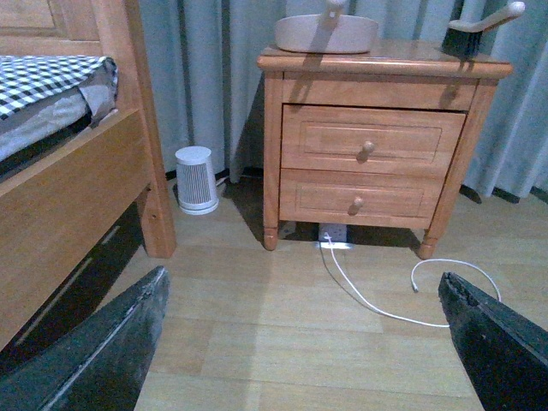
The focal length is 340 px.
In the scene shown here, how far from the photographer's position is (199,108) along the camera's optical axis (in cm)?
103.6

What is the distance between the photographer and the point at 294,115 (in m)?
0.727

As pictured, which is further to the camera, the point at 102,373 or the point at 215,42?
the point at 215,42

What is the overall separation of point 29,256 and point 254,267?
0.539 meters

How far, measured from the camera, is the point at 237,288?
32.47 inches

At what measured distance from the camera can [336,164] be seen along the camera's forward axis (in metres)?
0.774

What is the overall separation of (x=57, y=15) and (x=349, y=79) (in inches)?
21.74

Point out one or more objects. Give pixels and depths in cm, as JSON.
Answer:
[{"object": "bed", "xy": [61, 180], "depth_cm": 46.7}]

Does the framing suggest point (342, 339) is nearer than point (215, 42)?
Yes

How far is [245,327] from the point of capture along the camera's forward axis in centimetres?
72.8

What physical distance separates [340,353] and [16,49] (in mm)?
862

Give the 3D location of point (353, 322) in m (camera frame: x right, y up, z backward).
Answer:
(0.173, -0.242, -0.737)

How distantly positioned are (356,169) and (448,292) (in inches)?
27.66

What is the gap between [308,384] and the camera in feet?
2.045

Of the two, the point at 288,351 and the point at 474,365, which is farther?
the point at 288,351

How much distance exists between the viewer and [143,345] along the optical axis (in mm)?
85

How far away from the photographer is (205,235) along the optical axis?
1003 mm

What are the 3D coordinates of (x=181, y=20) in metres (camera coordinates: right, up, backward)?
(-0.258, 0.532, -0.949)
